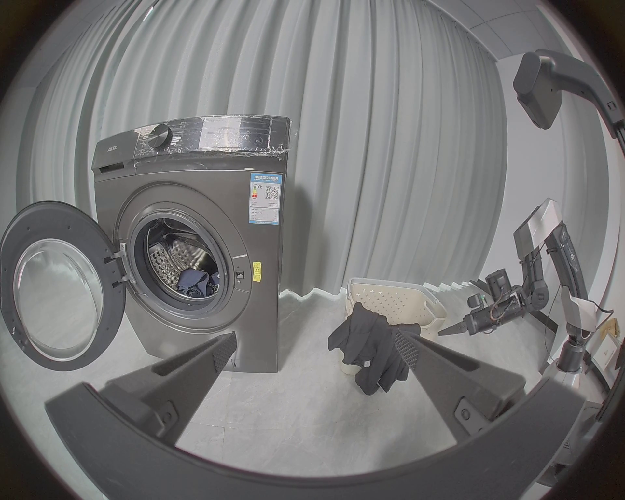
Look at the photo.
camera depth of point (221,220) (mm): 366
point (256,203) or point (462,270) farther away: point (462,270)
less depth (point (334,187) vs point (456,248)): point (334,187)
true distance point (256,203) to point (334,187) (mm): 739
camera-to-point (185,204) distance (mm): 341
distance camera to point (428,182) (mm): 979
